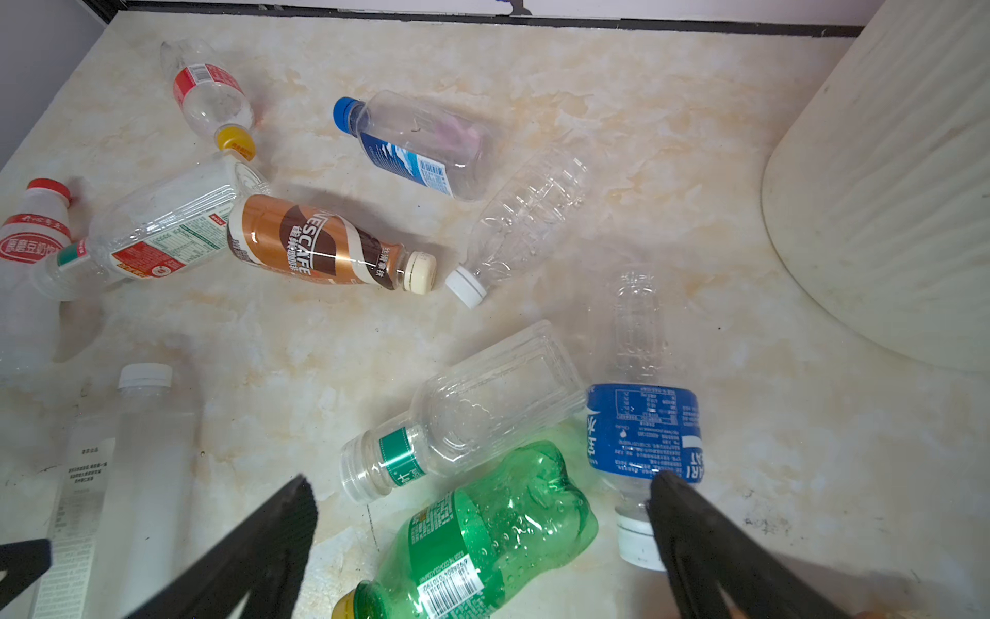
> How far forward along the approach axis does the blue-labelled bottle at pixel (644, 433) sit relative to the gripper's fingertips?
7.8 cm
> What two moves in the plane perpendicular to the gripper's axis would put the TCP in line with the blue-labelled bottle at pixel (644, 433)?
8.9 cm to the right, then 6.0 cm down
